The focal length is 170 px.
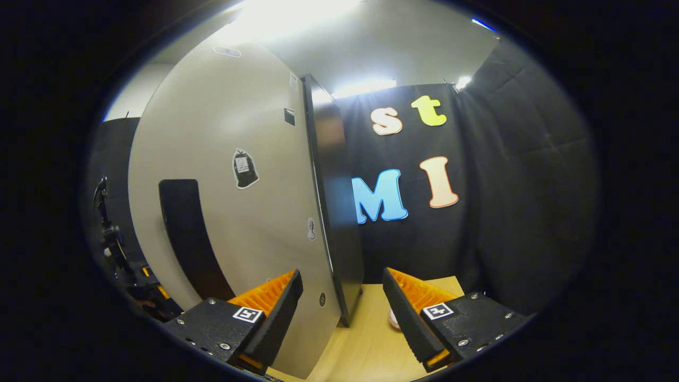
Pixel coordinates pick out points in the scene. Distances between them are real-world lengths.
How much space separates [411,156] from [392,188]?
0.232m

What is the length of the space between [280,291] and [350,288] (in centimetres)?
42.0

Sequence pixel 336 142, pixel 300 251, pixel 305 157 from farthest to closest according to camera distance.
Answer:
pixel 336 142 > pixel 305 157 > pixel 300 251

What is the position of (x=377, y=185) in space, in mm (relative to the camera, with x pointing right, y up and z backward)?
(197, 58, -875)

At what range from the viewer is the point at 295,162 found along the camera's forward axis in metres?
0.304

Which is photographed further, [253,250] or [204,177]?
[253,250]

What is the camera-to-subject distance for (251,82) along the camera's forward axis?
181 millimetres

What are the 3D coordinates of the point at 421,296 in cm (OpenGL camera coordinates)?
(5.4, -7.6, -8.3)

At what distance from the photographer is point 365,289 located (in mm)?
662

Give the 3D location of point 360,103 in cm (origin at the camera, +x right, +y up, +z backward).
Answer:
(13.9, 70.9, -99.5)

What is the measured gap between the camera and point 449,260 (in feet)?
2.246

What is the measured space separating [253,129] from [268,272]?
223mm

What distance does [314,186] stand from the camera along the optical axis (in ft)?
1.196

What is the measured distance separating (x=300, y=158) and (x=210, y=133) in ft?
0.664

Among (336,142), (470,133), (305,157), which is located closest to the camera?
(305,157)

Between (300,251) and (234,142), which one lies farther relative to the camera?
(300,251)

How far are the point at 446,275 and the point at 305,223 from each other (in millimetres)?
847

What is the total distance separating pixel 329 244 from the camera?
1.221 feet

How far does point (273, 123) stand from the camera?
244 millimetres

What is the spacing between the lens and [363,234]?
2.796 feet

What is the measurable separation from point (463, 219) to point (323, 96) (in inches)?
34.38

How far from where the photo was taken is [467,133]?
71.1 cm

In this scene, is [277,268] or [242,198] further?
[277,268]
